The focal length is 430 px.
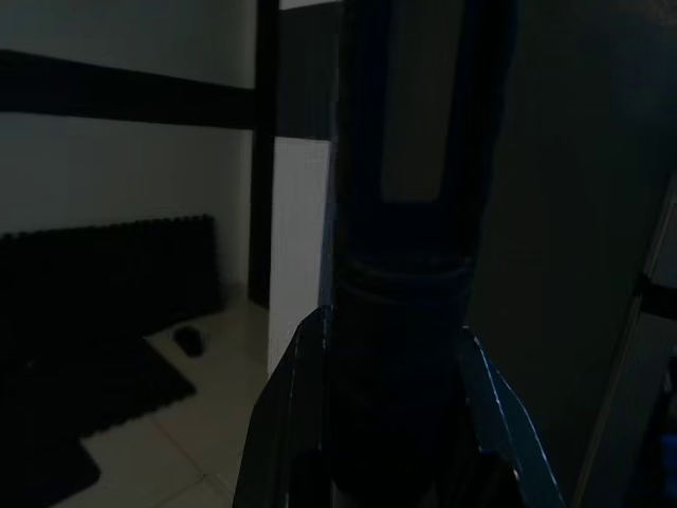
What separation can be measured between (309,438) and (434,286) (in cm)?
2.9

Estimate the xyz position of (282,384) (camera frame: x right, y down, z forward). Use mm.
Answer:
(-9, 22, 72)

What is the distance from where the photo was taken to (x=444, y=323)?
0.206 feet

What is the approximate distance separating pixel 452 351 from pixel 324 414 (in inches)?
0.87

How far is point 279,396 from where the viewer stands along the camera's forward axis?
0.229 ft

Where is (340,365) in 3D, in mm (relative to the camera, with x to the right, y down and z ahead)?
(0, 18, 70)

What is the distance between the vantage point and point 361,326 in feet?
0.211

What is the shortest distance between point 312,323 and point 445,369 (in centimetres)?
2.9

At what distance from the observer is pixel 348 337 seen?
0.219ft

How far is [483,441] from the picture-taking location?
0.064 meters

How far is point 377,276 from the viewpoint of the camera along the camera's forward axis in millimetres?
60

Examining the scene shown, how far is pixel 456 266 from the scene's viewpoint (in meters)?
0.061

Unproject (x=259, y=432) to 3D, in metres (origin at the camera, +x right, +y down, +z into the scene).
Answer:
(-0.012, 0.028, 0.066)

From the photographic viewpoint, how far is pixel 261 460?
0.202 ft

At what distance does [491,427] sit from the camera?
0.066 meters

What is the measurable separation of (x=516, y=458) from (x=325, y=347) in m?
0.036
